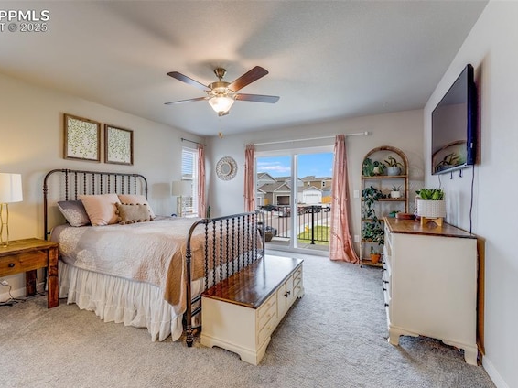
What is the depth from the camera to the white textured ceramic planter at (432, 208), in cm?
233.4
